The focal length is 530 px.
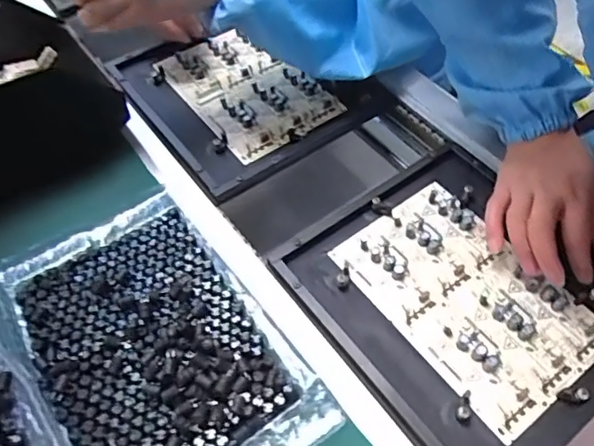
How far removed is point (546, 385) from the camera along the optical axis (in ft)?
1.28

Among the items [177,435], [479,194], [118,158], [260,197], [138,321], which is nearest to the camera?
[177,435]

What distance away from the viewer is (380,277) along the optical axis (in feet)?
1.49

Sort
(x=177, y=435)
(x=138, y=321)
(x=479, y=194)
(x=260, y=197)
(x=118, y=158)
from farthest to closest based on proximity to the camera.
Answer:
(x=260, y=197) → (x=118, y=158) → (x=479, y=194) → (x=138, y=321) → (x=177, y=435)

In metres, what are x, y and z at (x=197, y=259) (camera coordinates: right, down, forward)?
(-0.084, 0.031, 0.454)

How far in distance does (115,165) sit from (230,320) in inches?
9.36

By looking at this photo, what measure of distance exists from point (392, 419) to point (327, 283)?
125 mm

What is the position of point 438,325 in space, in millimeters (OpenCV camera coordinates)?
(116, 84, 425)

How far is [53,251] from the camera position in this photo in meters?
0.47

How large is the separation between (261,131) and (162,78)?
161mm

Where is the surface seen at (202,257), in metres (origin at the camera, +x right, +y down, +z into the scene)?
(-0.079, 0.029, 0.454)

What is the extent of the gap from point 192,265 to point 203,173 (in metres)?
0.12

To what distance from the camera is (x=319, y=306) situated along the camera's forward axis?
17.18 inches

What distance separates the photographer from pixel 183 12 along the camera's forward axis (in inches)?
19.07

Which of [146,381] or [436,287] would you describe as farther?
[436,287]

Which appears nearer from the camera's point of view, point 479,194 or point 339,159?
point 479,194

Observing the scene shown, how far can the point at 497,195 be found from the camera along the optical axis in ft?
1.45

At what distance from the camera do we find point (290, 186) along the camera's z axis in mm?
661

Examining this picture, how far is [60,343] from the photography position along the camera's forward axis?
41.8cm

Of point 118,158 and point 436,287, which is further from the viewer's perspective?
point 118,158

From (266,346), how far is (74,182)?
0.933ft

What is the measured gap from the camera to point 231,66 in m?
0.65

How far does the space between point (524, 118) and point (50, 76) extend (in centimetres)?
42.3
